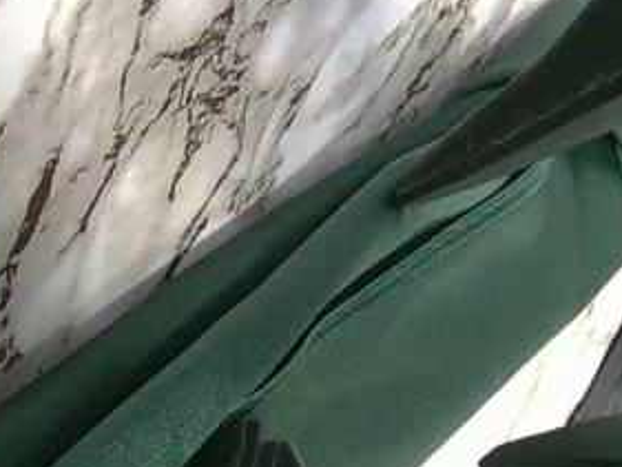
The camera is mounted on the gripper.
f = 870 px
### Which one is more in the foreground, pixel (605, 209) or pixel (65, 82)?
pixel (65, 82)

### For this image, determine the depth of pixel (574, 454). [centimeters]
11.9

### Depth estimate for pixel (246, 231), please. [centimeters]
13.6

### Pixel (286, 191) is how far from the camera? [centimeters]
14.3

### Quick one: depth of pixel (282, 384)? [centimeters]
14.3

